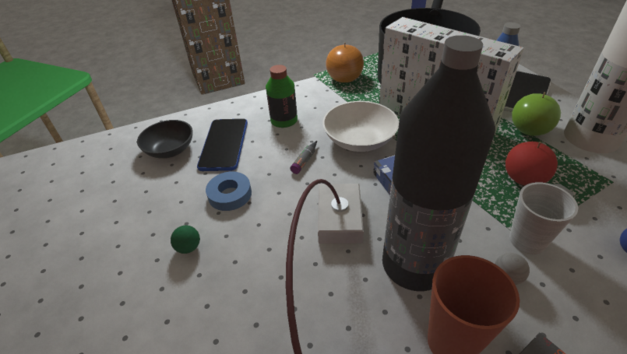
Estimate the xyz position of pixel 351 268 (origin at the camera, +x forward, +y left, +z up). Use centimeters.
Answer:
(53.6, -5.1, -12.4)

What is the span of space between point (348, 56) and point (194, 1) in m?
1.306

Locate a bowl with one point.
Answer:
(165, 138)

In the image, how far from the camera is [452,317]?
361 millimetres

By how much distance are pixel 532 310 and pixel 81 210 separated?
66.6 centimetres

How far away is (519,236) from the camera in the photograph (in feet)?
1.731

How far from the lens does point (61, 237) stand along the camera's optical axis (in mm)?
599

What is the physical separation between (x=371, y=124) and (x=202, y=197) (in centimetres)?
33.7

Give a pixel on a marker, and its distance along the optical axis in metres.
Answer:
[303, 158], 0.680 metres

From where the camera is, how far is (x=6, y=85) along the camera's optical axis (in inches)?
53.93

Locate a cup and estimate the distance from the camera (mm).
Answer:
[537, 227], 495 mm

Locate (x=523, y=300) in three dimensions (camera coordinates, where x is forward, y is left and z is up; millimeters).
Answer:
(491, -260, -153)

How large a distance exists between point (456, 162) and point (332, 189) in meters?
0.224

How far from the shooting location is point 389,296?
503 mm

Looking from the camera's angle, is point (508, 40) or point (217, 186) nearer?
point (217, 186)

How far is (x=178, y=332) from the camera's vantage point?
1.580ft

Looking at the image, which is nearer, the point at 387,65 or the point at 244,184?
the point at 244,184

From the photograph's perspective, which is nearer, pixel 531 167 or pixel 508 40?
pixel 531 167

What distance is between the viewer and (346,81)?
863 mm

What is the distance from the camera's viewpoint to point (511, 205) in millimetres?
602
